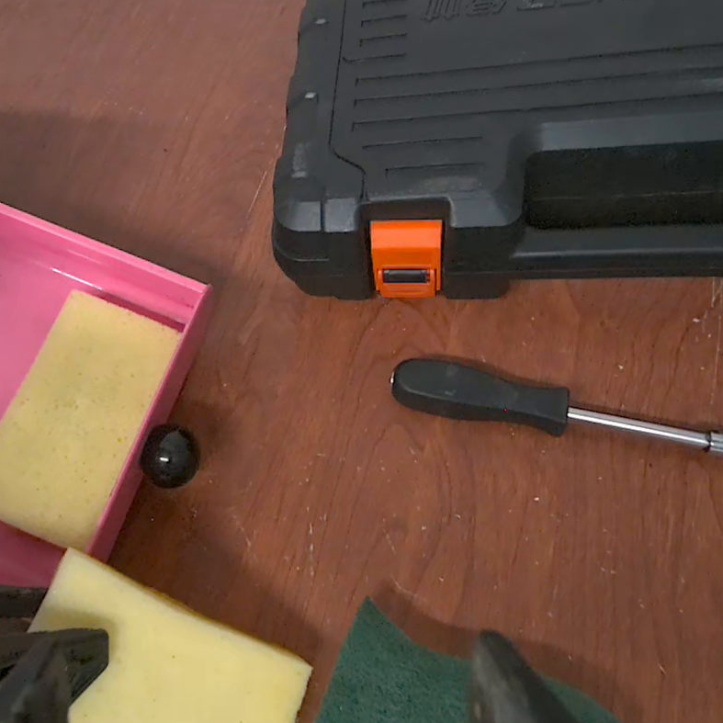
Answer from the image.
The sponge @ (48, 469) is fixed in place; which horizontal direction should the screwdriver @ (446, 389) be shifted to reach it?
left
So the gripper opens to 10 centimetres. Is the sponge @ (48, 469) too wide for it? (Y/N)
N
